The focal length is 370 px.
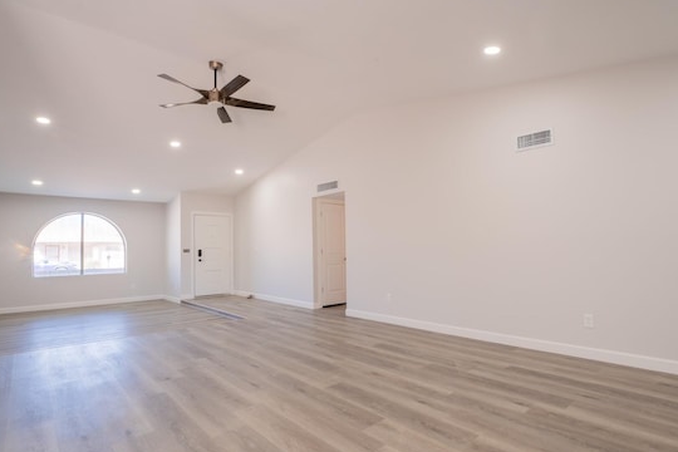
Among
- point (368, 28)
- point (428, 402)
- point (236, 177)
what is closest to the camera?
point (428, 402)

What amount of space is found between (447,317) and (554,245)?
1563mm

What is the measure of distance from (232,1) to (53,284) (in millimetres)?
7913

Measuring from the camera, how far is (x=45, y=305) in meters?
7.92

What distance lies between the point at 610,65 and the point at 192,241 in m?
8.07

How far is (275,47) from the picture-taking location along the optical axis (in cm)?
376

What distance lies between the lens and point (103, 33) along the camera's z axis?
357cm

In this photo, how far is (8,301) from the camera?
7550mm

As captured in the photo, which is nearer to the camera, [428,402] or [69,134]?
[428,402]

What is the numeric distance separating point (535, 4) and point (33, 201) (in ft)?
31.0

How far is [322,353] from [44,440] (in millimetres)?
2353

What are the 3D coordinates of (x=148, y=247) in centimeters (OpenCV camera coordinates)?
(-468, 55, 921)

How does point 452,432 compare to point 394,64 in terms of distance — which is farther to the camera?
point 394,64

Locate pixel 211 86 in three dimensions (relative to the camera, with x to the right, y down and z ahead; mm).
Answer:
(-1542, -1693, 4564)

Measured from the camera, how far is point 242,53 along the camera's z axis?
12.7ft

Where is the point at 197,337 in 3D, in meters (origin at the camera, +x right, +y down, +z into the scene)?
(-1.86, 1.47, 4.90)

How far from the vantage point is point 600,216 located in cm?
355

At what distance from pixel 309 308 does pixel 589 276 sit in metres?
4.50

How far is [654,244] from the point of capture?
3.28m

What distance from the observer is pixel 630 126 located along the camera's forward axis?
3423 millimetres

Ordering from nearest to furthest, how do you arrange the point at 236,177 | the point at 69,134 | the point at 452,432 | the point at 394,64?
the point at 452,432
the point at 394,64
the point at 69,134
the point at 236,177

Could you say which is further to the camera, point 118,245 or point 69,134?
point 118,245

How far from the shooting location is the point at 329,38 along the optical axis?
3498 mm
